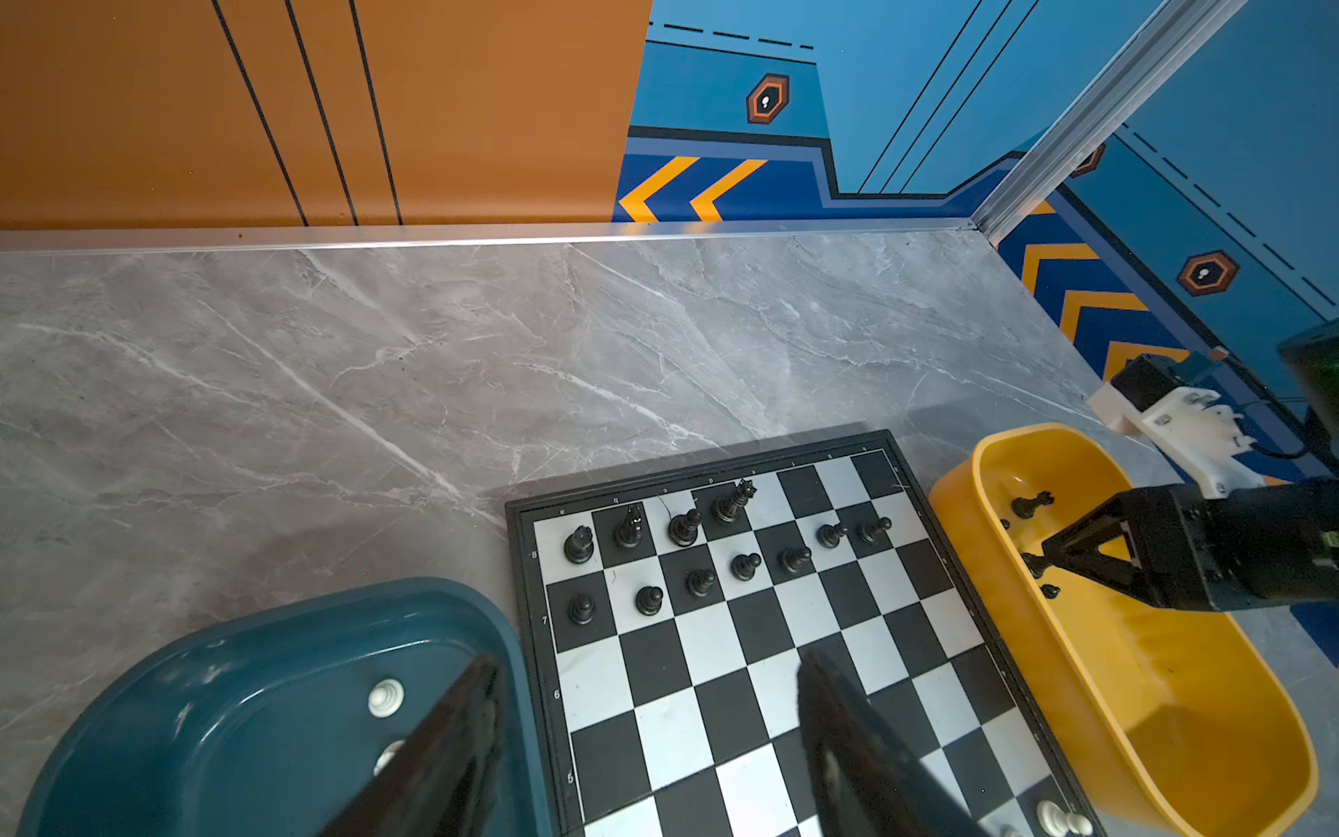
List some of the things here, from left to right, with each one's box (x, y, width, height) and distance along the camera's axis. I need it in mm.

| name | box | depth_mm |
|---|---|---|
| dark teal plastic bin | [17, 578, 535, 259] | 228 |
| white chess piece | [368, 679, 36, 39] | 242 |
| black and white chessboard | [508, 432, 592, 405] | 282 |
| yellow plastic bin | [931, 424, 386, 413] | 352 |

